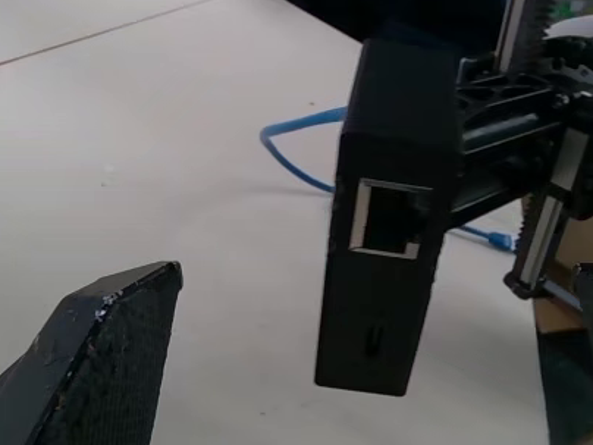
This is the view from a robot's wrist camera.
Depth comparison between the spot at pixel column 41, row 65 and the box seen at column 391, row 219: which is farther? the spot at pixel column 41, row 65
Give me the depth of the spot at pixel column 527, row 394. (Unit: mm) 324 mm
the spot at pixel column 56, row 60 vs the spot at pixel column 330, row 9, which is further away the spot at pixel column 330, row 9
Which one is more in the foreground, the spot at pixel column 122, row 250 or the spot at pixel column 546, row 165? the spot at pixel column 546, row 165
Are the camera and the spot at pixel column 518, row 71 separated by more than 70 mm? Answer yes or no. yes
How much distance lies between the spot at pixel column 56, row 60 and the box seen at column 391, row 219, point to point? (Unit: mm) 359 mm
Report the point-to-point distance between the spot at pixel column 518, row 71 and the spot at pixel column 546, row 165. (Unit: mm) 31 mm
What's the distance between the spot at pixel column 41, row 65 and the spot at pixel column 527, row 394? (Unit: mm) 365 mm
